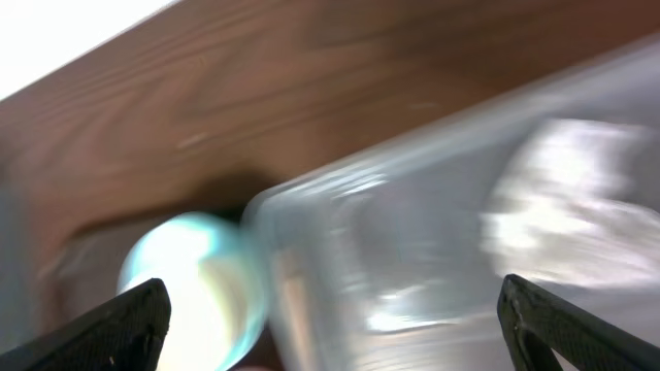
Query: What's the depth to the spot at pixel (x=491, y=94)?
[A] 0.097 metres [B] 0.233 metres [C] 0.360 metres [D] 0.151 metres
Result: B
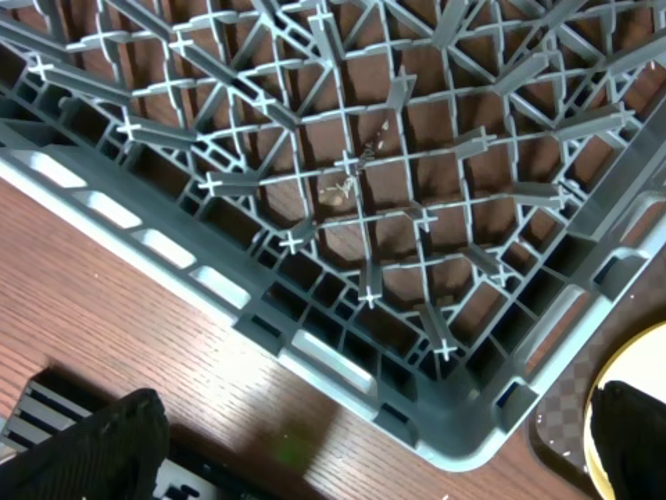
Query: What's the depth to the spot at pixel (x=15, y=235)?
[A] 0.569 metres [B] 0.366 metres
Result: B
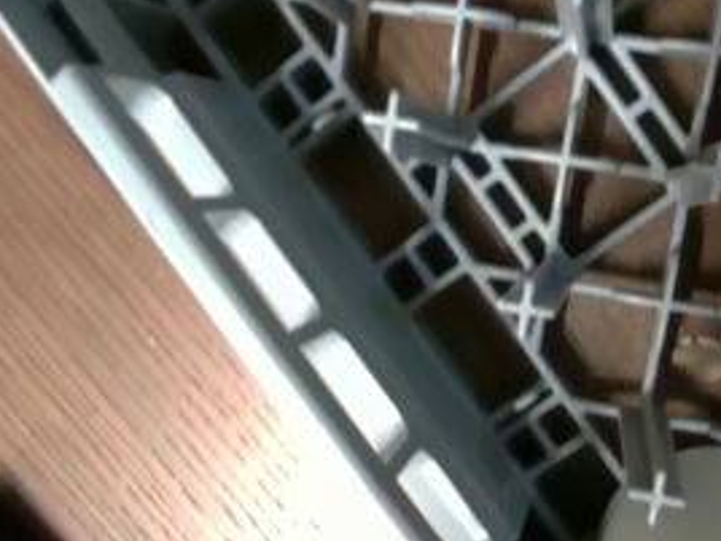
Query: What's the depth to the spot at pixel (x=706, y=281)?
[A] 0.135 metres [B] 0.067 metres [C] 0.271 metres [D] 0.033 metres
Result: C
